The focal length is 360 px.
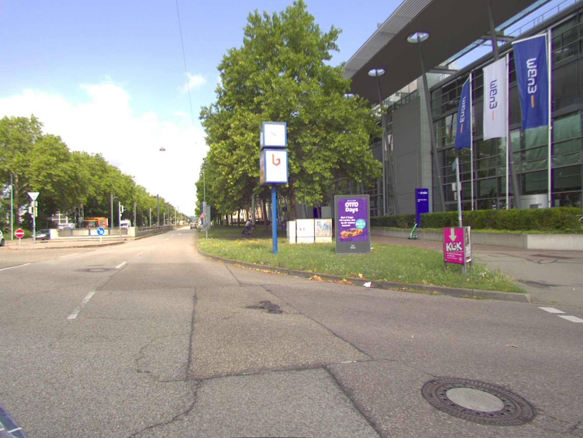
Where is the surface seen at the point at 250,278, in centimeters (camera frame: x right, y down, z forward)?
(-120, 170, 1067)

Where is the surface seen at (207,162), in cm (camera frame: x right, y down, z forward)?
(-1807, -1179, 7739)

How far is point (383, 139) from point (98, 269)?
1821 cm

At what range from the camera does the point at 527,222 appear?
758 inches

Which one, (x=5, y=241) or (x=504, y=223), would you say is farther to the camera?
(x=5, y=241)

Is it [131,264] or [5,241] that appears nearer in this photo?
[131,264]

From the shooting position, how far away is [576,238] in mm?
15968

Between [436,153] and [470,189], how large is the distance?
6120 millimetres

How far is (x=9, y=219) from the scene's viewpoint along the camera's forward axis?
4737cm

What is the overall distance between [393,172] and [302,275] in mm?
17141

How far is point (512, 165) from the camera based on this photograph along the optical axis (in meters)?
41.9

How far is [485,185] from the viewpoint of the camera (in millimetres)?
46166

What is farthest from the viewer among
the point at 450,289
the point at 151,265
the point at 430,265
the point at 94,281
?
the point at 151,265

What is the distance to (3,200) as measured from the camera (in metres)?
47.2

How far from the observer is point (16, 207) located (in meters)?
47.3

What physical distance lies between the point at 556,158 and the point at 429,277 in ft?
95.8

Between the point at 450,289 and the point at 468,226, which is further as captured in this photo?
the point at 468,226

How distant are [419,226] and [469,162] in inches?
846

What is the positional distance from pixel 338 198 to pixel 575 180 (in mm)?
19751

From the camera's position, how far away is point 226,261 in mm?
16257

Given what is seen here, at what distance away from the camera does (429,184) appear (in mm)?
44302

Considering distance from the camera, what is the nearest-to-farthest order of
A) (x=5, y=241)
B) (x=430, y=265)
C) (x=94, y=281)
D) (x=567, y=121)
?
(x=94, y=281) → (x=430, y=265) → (x=567, y=121) → (x=5, y=241)

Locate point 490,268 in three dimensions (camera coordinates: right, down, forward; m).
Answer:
(5.26, 1.28, 9.90)
